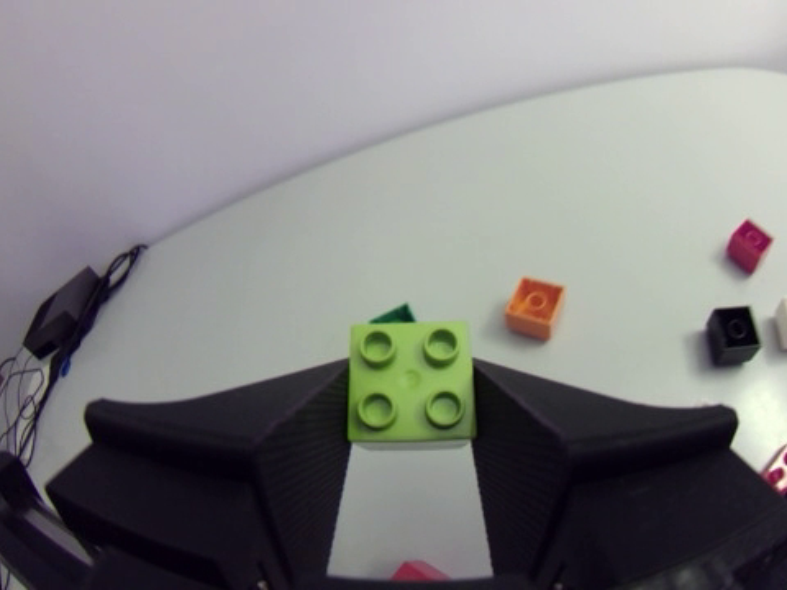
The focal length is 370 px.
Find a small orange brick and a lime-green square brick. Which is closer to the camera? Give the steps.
Small orange brick: pixel (533, 308), depth ≈ 22.8 cm
Lime-green square brick: pixel (410, 400), depth ≈ 8.7 cm
Compare the depths: 8.7 < 22.8
Answer: lime-green square brick
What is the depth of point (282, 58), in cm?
41.3
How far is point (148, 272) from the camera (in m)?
0.49
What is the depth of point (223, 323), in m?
0.34
